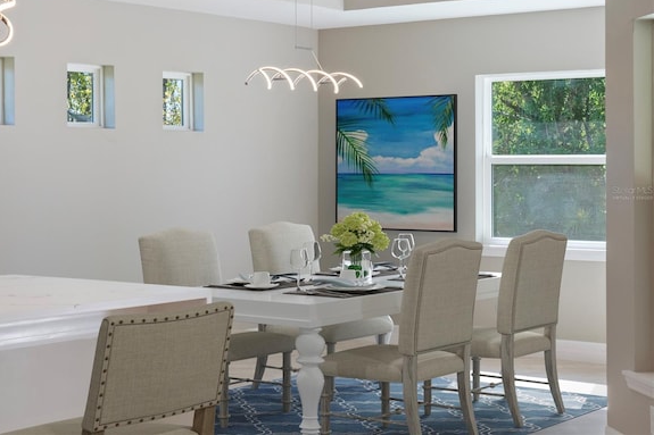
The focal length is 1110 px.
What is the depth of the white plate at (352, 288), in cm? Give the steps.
Opposite edges: (323, 289), (383, 289)
Actual size: about 29.4 cm
Size in the image = 383 - 323 = 60 px
Distance from the camera = focal length * actual size / size in the image = 1110 * 29.4 / 60 = 543.9 cm
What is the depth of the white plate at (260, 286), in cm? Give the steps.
Opposite edges: (244, 287), (280, 286)
Actual size: about 17.7 cm
Size in the image = sqrt((280 - 244)^2 + (287 - 286)^2) = 36 px
Distance from the camera = focal length * actual size / size in the image = 1110 * 17.7 / 36 = 545.8 cm
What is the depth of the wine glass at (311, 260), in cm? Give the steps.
Opposite edges: (309, 241), (308, 280)
Actual size: about 19.7 cm
Size in the image = sqrt((309 - 308)^2 + (280 - 241)^2) = 39 px
Distance from the camera = focal length * actual size / size in the image = 1110 * 19.7 / 39 = 560.7 cm
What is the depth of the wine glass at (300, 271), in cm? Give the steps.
Opposite edges: (294, 248), (301, 289)
Actual size: about 20.0 cm
Size in the image = sqrt((301 - 294)^2 + (289 - 248)^2) = 42 px
Distance from the camera = focal length * actual size / size in the image = 1110 * 20.0 / 42 = 528.6 cm
